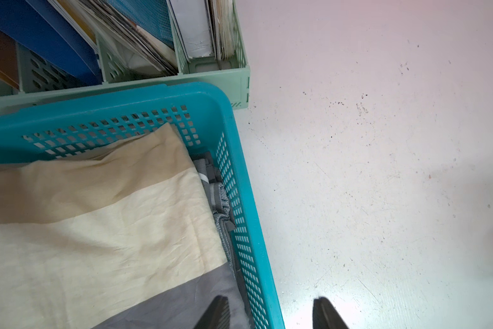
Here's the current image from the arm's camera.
> Sideways move to line up with the folded pillowcase at pixel (95, 249), please.
left by 18.4 centimetres
> Sideways move to line up with the basket at pixel (161, 96), please.
left by 11.3 centimetres
> how far is the folded pillowcase at pixel (95, 249) in front of gripper along the direction its pointing
11.3 centimetres
> Seen from my wrist camera, is the basket at pixel (161, 96) above or below my line, and how far?
up by 6.8 centimetres
> remaining end effector advance to the basket at pixel (161, 96)?
17.8 centimetres
